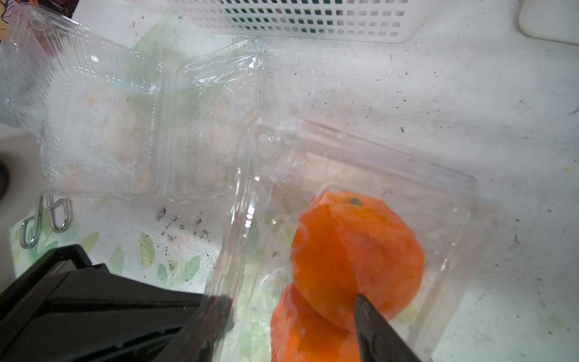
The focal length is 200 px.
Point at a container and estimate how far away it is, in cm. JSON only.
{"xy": [89, 92], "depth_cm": 33.9}
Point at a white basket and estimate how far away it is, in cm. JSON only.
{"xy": [371, 20], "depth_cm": 20.1}
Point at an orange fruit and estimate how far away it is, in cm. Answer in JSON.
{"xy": [306, 338], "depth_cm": 10.6}
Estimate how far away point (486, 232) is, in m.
0.177
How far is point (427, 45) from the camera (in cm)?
21.6
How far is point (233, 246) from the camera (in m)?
0.230
